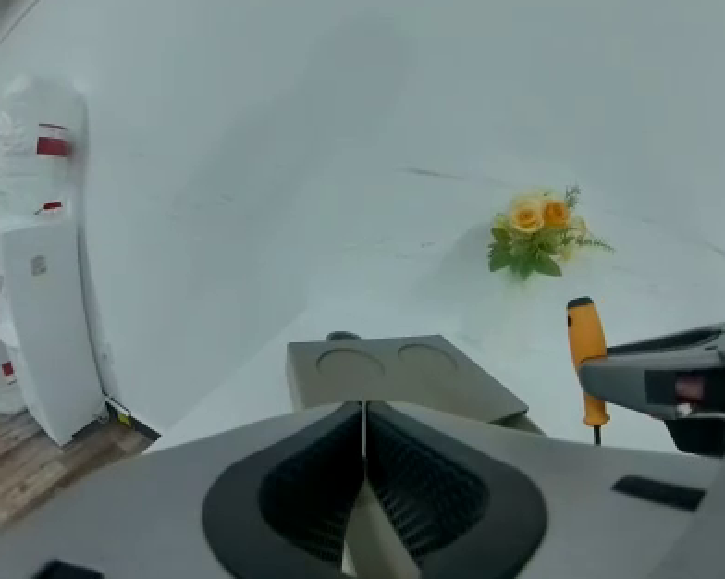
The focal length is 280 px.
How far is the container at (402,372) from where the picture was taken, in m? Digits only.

0.315

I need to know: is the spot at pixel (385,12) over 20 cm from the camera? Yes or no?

yes

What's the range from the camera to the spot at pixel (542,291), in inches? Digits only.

18.7

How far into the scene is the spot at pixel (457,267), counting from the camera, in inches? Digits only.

19.6

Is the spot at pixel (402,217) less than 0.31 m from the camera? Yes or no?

no

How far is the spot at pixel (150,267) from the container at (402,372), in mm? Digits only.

726

